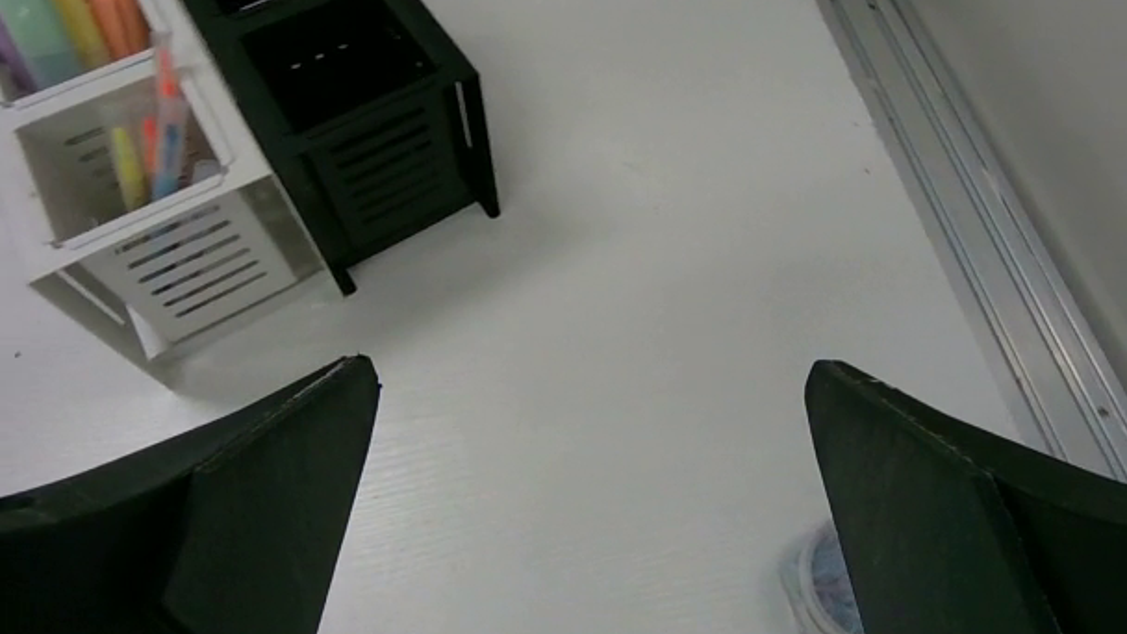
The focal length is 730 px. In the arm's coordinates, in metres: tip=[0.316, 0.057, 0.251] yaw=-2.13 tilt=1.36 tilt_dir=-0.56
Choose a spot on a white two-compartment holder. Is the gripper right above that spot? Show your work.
White two-compartment holder: pixel (158, 277)
Spot straight below the gripper: (585, 557)
Error right in the image: about -0.206 m
Error up in the image: about 0.113 m
Image right, in the arm's axes = (cos(yaw), sin(yaw)) = (cos(-2.13), sin(-2.13)) = (-0.531, -0.848)
Image up, in the arm's axes = (-sin(yaw), cos(yaw)) = (0.848, -0.531)
Move = error right * image right + error up * image up = -0.206 * (-0.531, -0.848) + 0.113 * (0.848, -0.531) = (0.205, 0.115) m
Goal = tip + move = (0.316, 0.057) + (0.205, 0.115) = (0.521, 0.172) m
Distance to move = sqrt(0.205^2 + 0.115^2) = 0.235 m
Lined up (within 0.02 m)? 0.235 >= 0.02, so no
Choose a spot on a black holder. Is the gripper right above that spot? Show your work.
Black holder: pixel (353, 86)
Spot straight below the gripper: (585, 557)
Error right in the image: about -0.138 m
Error up in the image: about 0.250 m
Image right, in the arm's axes = (cos(yaw), sin(yaw)) = (cos(-2.13), sin(-2.13)) = (-0.531, -0.848)
Image up, in the arm's axes = (-sin(yaw), cos(yaw)) = (0.848, -0.531)
Move = error right * image right + error up * image up = -0.138 * (-0.531, -0.848) + 0.250 * (0.848, -0.531) = (0.285, -0.016) m
Goal = tip + move = (0.316, 0.057) + (0.285, -0.016) = (0.601, 0.041) m
Distance to move = sqrt(0.285^2 + (-0.016)^2) = 0.285 m
Lined up (within 0.02 m)? 0.285 >= 0.02, so no
